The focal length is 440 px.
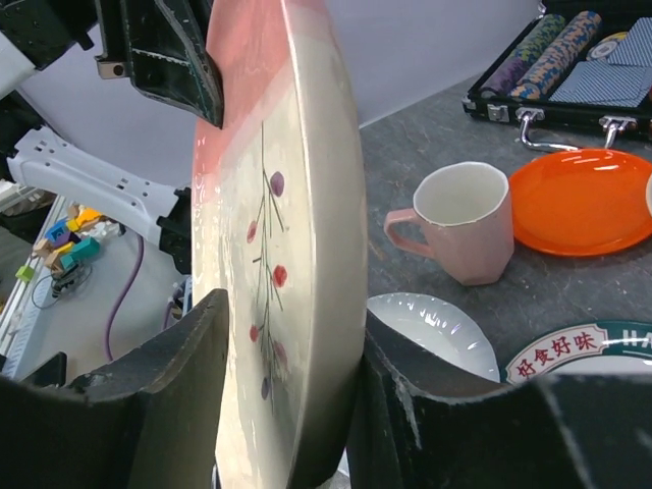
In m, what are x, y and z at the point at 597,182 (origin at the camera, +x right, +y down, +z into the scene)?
(0.287, -0.066, 0.495)

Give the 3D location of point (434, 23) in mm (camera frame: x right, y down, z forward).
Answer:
(173, -356, 728)

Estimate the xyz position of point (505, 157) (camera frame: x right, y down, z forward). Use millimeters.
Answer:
(227, -111, 583)

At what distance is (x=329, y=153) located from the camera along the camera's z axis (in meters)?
0.083

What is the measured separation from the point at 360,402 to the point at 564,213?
46.9 cm

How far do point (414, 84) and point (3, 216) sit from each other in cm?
144.5

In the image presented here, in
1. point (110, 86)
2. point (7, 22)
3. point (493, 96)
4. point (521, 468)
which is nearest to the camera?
point (521, 468)

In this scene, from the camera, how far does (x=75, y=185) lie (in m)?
0.494

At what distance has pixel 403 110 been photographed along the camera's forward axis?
73.8cm

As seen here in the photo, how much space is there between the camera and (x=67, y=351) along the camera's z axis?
0.667 metres

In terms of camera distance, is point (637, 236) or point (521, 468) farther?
point (637, 236)

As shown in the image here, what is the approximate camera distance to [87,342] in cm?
66.3

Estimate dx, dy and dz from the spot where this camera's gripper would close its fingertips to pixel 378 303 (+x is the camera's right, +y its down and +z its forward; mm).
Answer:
(70, 45, 323)

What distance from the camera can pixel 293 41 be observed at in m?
0.086

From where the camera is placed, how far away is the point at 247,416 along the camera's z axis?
141 mm

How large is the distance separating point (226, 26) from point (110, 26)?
0.099 meters

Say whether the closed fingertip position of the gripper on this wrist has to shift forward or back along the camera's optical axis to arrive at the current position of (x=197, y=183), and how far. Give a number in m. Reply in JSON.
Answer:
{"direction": "forward", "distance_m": 0.101}

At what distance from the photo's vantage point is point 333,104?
8.5cm

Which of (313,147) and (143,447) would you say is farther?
(313,147)

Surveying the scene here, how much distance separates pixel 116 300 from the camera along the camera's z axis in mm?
707

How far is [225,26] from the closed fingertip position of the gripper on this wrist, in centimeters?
11.9

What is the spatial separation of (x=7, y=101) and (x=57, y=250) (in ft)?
1.448

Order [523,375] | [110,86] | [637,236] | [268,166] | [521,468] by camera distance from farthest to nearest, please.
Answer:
[110,86], [637,236], [523,375], [268,166], [521,468]

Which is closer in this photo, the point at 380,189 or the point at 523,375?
the point at 523,375

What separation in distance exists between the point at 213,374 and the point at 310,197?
0.176ft

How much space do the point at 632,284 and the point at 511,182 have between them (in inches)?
6.54

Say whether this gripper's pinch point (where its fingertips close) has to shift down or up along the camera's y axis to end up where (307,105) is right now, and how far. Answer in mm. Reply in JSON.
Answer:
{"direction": "up", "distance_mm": 43}
